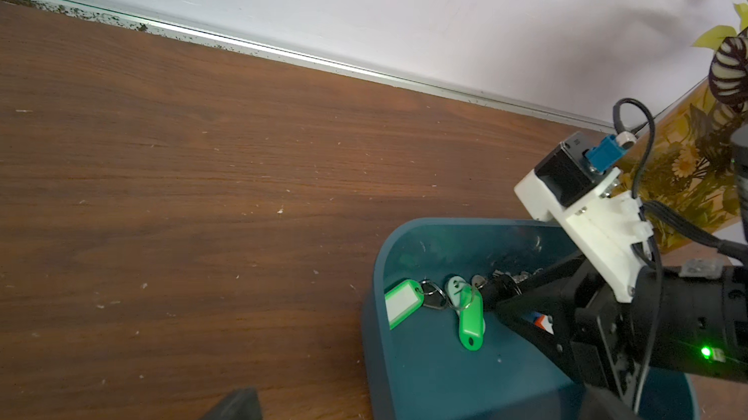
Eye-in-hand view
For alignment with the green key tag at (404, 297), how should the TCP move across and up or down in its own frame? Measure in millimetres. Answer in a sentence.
Shift 6 mm to the left and 84 mm down.
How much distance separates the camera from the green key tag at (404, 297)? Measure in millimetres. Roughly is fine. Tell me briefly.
Roughly 251 mm.
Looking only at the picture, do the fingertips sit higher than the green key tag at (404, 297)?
No.
